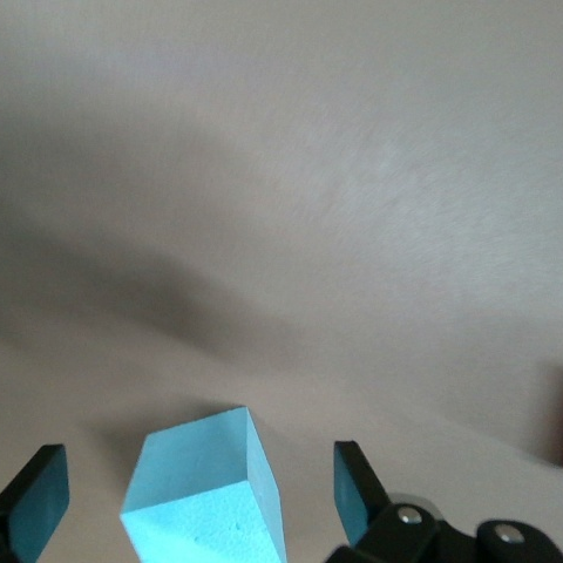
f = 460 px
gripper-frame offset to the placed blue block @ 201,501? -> Left 0.002 metres, down 0.036 metres, forward 0.025 metres
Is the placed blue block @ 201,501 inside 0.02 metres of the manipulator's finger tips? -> No
